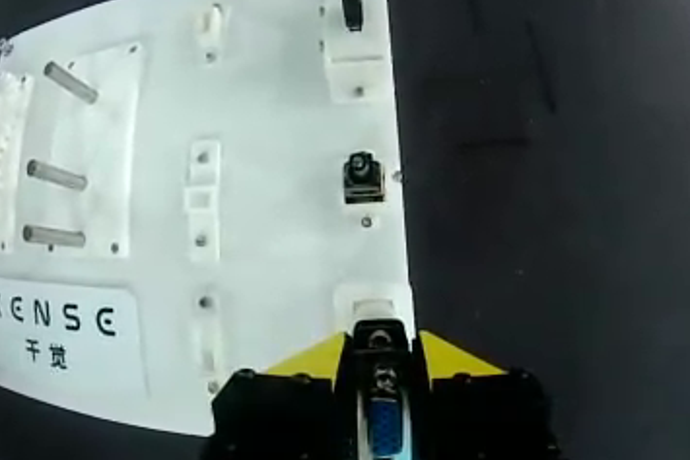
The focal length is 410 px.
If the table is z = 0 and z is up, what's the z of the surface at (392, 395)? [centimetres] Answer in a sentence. It's 7.9 cm up.
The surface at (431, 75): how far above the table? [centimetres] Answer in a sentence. Its height is 0.0 cm.
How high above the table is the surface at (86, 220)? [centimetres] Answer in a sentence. It's 1.6 cm up.
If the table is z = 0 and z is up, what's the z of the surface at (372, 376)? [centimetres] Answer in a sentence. It's 7.6 cm up.
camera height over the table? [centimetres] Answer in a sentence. The camera is at 19.3 cm.
